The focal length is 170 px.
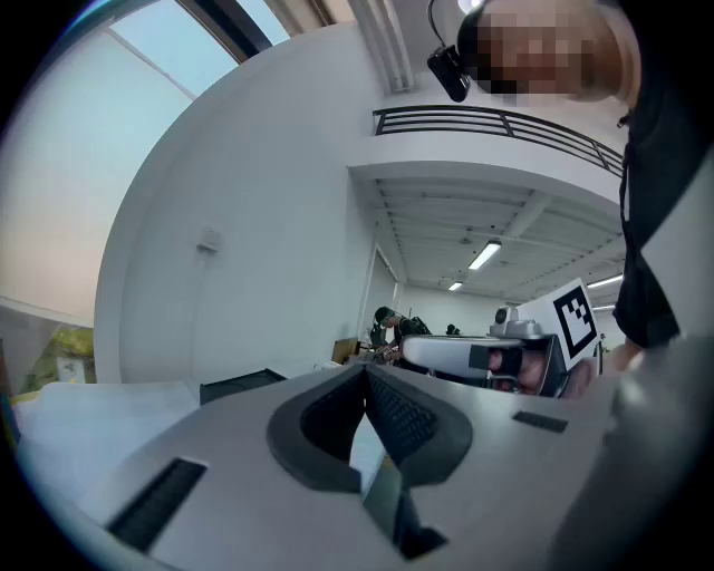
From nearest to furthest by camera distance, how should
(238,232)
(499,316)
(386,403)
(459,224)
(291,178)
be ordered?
1. (386,403)
2. (499,316)
3. (238,232)
4. (291,178)
5. (459,224)

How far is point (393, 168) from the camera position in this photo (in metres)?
1.418

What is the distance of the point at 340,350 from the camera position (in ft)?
6.215

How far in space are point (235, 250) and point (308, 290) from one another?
0.625 m

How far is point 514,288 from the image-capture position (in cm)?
381.8

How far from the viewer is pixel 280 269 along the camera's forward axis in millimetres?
952

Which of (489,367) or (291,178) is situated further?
(291,178)

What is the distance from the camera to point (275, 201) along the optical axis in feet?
2.717

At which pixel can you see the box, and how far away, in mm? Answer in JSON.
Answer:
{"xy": [240, 387], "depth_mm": 371}

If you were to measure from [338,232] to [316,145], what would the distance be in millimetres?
759

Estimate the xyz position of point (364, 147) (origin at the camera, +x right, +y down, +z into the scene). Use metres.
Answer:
(0.047, -1.423, 1.495)

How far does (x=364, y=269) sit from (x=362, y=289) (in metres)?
0.289

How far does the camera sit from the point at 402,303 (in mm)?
5223

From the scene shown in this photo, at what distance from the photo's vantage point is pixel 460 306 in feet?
15.591

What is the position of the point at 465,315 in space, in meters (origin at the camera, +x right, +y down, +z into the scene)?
(3.269, 1.005, 4.655)

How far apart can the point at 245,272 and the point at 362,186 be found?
167.2cm

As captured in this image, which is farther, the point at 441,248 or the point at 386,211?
the point at 441,248

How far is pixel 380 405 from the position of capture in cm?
8.4
